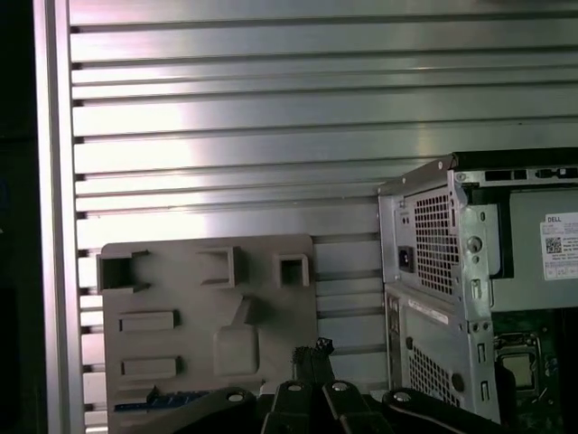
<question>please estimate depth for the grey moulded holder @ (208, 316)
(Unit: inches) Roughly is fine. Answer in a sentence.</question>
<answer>Its depth is about 14 in.</answer>
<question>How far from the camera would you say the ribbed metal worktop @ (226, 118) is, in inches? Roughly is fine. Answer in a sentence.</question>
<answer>I'd say 15 in.</answer>
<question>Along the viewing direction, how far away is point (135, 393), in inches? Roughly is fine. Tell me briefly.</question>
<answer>Roughly 14 in from the viewpoint.</answer>
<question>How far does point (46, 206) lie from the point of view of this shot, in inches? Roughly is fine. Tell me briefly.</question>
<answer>Roughly 15 in.</answer>
